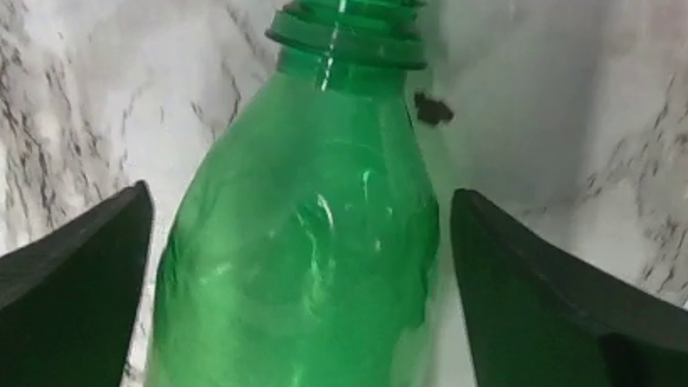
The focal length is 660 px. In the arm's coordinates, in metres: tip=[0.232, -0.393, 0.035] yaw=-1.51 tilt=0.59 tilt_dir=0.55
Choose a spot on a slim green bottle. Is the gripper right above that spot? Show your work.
Slim green bottle: pixel (300, 290)
Where the gripper would land: (300, 204)
Gap right in the picture ≈ 0.010 m
Gap up in the picture ≈ -0.004 m
Picture right, in the arm's axes = (cos(yaw), sin(yaw)) = (cos(-1.51), sin(-1.51)) = (0.061, -0.998)
Picture up, in the arm's axes = (-sin(yaw), cos(yaw)) = (0.998, 0.061)
Move = gap right * picture right + gap up * picture up = 0.010 * (0.061, -0.998) + (-0.004) * (0.998, 0.061) = (-0.003, -0.010) m
Goal = tip + move = (0.232, -0.393) + (-0.003, -0.010) = (0.229, -0.403) m
Length of the move = sqrt((-0.003)^2 + (-0.010)^2) = 0.010 m
Lined up (within 0.02 m)? 0.010 < 0.02, so yes
